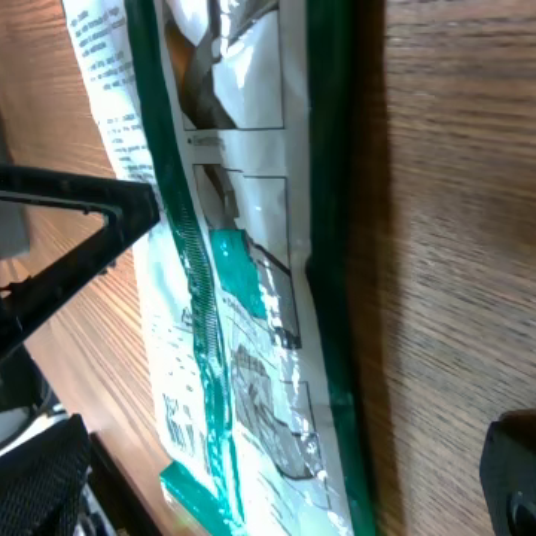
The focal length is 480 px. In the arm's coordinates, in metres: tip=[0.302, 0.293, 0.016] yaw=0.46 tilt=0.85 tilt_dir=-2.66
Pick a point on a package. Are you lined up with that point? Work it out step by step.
Package: at (218, 75)
Spot straight below the gripper: (390, 375)
Gap right in the picture ≈ -0.042 m
Gap up in the picture ≈ 0.064 m
Picture right, in the arm's axes = (cos(yaw), sin(yaw)) = (cos(0.46), sin(0.46)) = (0.896, 0.444)
Picture up, in the arm's axes = (-sin(yaw), cos(yaw)) = (-0.444, 0.896)
Move = gap right · picture right + gap up · picture up = -0.042 · (0.896, 0.444) + 0.064 · (-0.444, 0.896) = (-0.066, 0.039) m
Target = tip + move = (0.302, 0.293) + (-0.066, 0.039) = (0.236, 0.332) m
Length of the move = √((-0.066)² + 0.039²) = 0.077 m
Lined up (within 0.02 m)? 0.077 ≥ 0.02, so no
